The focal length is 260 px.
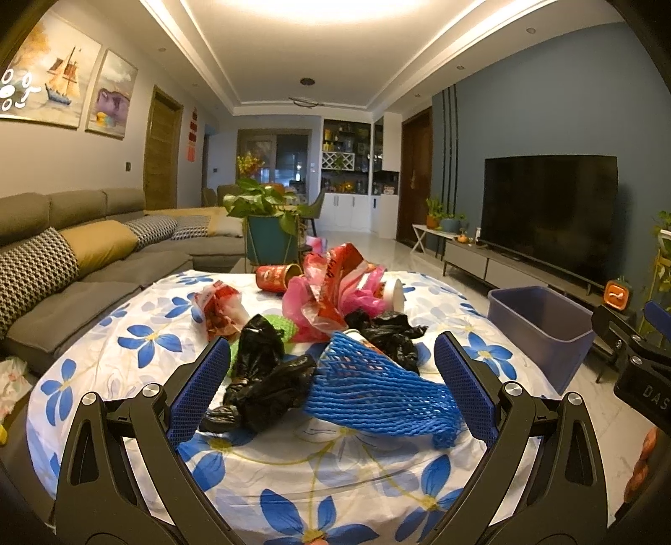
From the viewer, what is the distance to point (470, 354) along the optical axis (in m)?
0.30

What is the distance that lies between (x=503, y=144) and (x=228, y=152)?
182.48 inches

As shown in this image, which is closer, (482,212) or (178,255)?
(178,255)

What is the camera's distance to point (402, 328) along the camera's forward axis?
336 millimetres

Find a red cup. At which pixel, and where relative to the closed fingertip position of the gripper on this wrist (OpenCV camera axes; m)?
[275, 277], offset (-0.115, -0.017, 0.362)

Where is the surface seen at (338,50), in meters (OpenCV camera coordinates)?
(0.057, -2.639, 2.245)

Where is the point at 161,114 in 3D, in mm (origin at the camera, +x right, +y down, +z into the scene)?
(-2139, -1906, 2186)

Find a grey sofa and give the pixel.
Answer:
(77, 302)

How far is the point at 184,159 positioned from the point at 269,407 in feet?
13.04

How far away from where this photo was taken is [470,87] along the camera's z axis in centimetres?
209.6

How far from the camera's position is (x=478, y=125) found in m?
2.14

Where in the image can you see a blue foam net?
(377, 394)

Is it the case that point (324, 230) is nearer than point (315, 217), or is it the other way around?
point (315, 217)

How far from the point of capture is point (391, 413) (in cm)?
19.1

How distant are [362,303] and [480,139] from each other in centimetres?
276.2

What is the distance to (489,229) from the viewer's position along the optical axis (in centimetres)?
205.7

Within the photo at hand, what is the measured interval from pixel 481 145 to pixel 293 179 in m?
3.62

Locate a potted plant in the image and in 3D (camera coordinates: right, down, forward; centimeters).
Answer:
(263,218), at (-20.4, -14.5, 71.6)

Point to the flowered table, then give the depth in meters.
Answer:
(293, 473), 0.161 meters

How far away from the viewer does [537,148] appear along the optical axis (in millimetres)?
1441

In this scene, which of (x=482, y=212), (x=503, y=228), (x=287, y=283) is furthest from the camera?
(x=482, y=212)

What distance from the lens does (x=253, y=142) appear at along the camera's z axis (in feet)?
14.78
